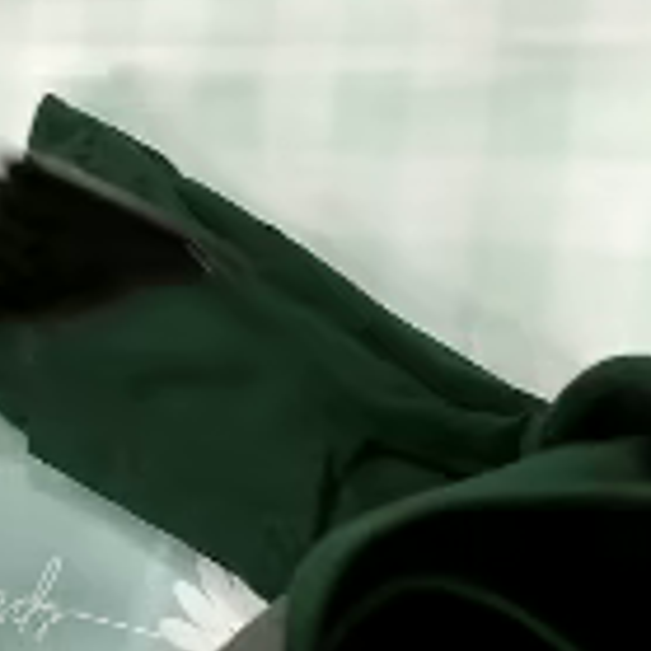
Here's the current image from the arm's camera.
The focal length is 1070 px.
Q1. Does pixel (475,461) lie beyond 0.7 m of the camera?
A1. nope

Q2. Quick check: how far is pixel (161,629) from pixel (423,194) (m)? Answer in a sentence.
A2. My estimate is 0.257 m.

Q3. Who's farther from the camera here, pixel (2,461) or pixel (498,222)? Answer in a sentence.
A3. Pixel (2,461) is more distant.

Q4. How far away does pixel (451,273) sit from the point where this was shot (m)? Answer in a sentence.
A4. Pixel (451,273) sits about 0.509 m away.

Q5. Looking at this photo, what's the depth of pixel (100,531) (m)? Answer in a sentence.
A5. I'd estimate 0.567 m.

Q6. Could you estimate how far pixel (423,194) is from the camera (m)? Tell me briefly.
A6. About 0.521 m from the camera.

